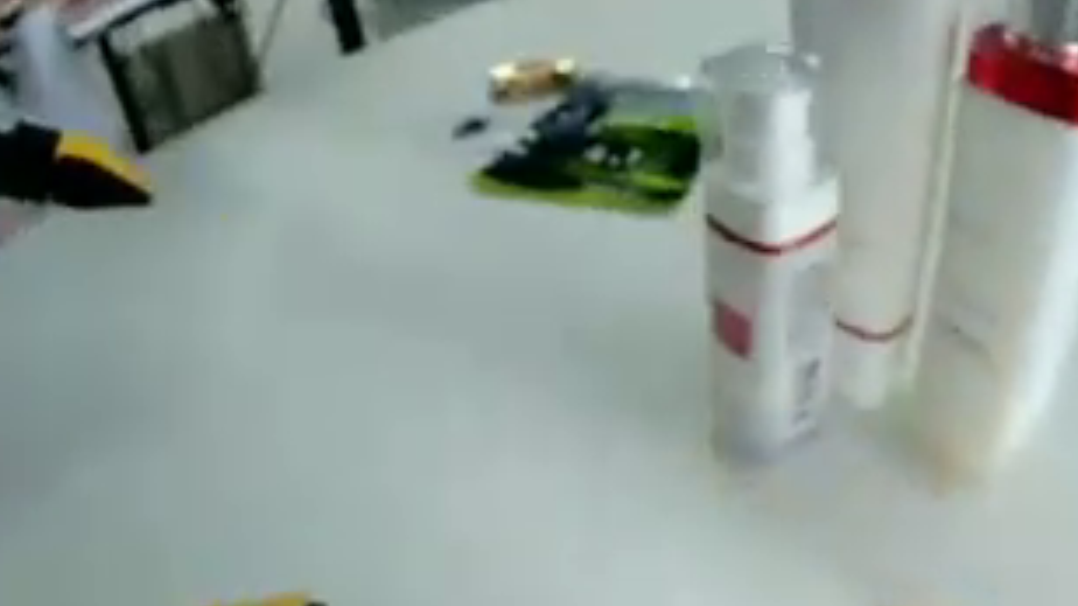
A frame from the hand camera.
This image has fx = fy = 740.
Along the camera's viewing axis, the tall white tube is 16.9 cm out.
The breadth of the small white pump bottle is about 3.3 cm.
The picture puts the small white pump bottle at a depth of 17.4 cm.
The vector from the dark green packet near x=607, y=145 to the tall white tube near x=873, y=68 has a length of 24.3 cm.
